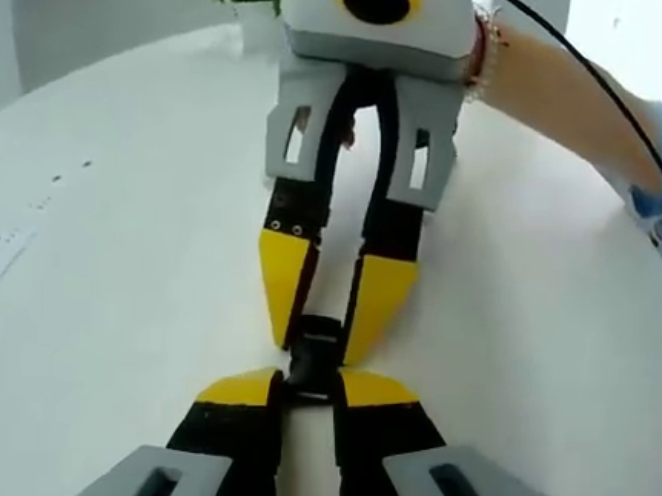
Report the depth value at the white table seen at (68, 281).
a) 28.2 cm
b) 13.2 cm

b) 13.2 cm

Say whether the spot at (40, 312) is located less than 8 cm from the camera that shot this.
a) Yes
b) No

b) No

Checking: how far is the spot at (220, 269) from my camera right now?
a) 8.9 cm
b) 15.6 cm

b) 15.6 cm

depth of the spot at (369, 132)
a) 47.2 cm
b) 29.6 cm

b) 29.6 cm

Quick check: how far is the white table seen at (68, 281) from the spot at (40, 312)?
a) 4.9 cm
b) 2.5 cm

b) 2.5 cm

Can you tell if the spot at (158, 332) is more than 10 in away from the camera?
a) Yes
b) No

b) No

